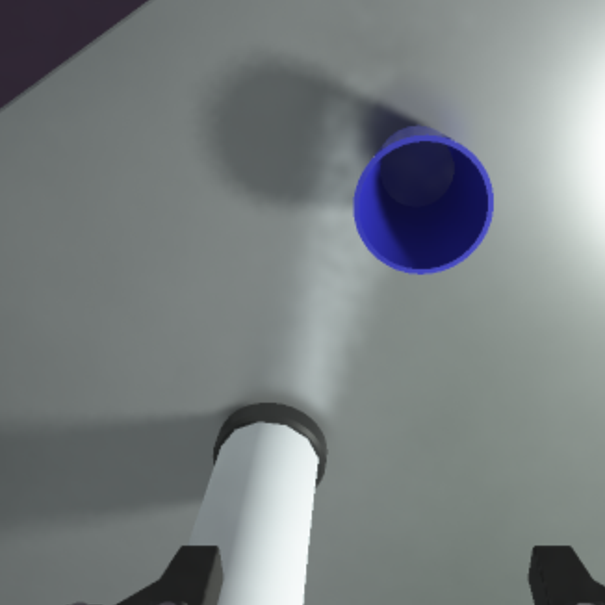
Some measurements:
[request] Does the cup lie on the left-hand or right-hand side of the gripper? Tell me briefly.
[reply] Right, I think.
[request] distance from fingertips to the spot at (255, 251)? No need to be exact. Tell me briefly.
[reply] Around 0.38 m, I'd say.
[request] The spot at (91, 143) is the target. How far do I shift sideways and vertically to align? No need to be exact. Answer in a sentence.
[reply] Correction is 0.18 m left and 0.00 m up.
